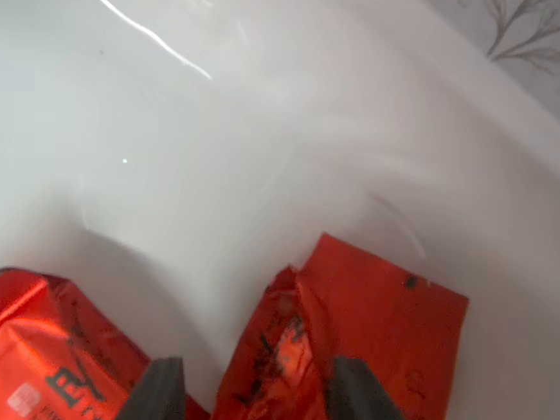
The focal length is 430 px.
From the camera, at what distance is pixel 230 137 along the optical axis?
14.1 centimetres

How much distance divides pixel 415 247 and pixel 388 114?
40 mm

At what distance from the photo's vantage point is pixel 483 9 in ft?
0.44

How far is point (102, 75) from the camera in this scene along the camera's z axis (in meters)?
0.13

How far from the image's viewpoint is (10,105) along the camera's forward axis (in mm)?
122

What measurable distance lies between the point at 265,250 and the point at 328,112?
0.05 meters

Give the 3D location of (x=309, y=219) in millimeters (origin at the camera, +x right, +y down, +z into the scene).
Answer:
(9, 2, 142)

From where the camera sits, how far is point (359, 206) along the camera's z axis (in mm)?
141

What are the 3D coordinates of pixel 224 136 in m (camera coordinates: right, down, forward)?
(-0.019, -0.024, 0.141)

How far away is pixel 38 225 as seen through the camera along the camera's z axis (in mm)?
129

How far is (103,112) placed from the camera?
0.438ft

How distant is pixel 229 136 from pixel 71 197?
0.05 meters

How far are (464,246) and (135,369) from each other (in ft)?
0.32

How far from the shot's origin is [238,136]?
141 millimetres

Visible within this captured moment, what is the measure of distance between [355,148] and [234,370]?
0.07m

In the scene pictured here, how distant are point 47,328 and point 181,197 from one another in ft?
0.18

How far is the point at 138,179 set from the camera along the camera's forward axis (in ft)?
0.46

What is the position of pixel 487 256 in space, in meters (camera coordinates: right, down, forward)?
(0.062, 0.012, 0.137)
